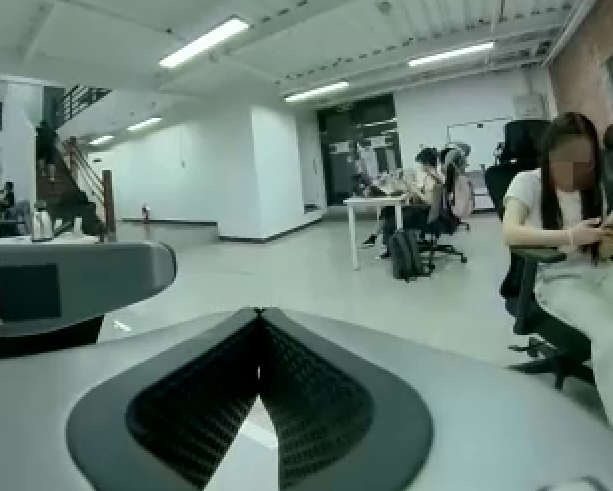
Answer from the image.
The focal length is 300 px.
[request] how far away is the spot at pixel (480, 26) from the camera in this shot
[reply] 3.09 m
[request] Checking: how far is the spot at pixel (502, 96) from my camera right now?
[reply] 4.12 m
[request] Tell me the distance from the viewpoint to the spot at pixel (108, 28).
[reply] 2.17 m
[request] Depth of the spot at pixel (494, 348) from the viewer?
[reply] 1.56 m
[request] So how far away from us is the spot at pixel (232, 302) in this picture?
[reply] 2.55 m
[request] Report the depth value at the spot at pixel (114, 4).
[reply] 1.82 m
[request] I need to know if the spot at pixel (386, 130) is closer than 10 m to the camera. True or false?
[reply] True
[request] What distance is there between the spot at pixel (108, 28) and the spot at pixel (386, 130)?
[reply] 4.25 m
